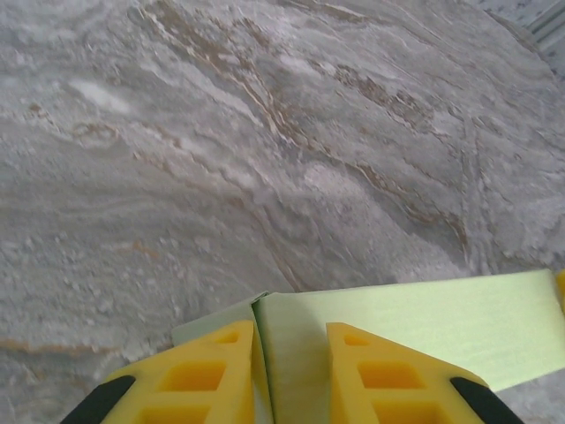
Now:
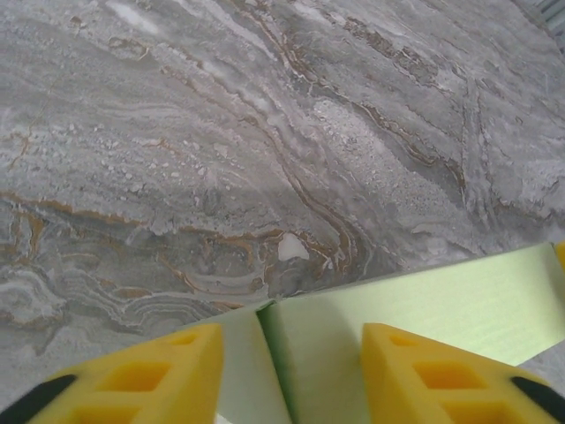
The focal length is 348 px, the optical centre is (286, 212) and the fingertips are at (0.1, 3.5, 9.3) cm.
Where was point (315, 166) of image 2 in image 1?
[308, 246]
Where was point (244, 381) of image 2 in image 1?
out of view
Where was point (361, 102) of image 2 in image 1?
[355, 161]
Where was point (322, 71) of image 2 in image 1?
[312, 131]
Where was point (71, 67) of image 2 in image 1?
[27, 167]
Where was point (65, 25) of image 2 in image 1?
[22, 116]
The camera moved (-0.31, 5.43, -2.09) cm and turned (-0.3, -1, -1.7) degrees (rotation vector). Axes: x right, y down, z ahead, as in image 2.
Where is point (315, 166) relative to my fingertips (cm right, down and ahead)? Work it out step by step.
In image 1: (308, 246)
Lens distortion: small
With the camera's turn undone = (308, 246) rotated by (0.3, 1, 1.7) degrees = (313, 245)
Parallax in y = 245 - 166 = 79 px
Pixels from centre = 245 - 212 = 33 px
Depth = (focal length * move down - pixels from centre * move ahead) / parallax = (348 * 5.43 - 33 * (-2.09)) / 79 = (1889.64 - (-68.97)) / 79 = 1958.61 / 79 = 24.8 cm
Right of the camera = (x - centre x) * depth / focal length = (315 - 286) * 24.8 / 348 = 2.1 cm
Down from the camera = (y - centre y) * depth / focal length = (166 - 212) * 24.8 / 348 = -3.3 cm
From the fingertips = (right, down, depth) - fingertips = (2.1, -3.3, 24.8) - (0.1, 3.5, 9.3) = (2.0, -6.8, 15.5) cm
Would closing now pinch that exact spot? no
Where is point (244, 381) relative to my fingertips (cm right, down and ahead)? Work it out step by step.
In image 1: out of view, so can't triangulate
Depth ≈ 9.2 cm
Right of the camera = (x - centre x) * depth / focal length = (244 - 286) * 9.2 / 348 = -1.1 cm
Down from the camera = (y - centre y) * depth / focal length = (381 - 212) * 9.2 / 348 = 4.5 cm
From the fingertips = (right, down, depth) - fingertips = (-1.1, 4.5, 9.2) - (0.1, 3.5, 9.3) = (-1.2, 1.0, -0.1) cm
Would closing now pinch that exact spot? yes
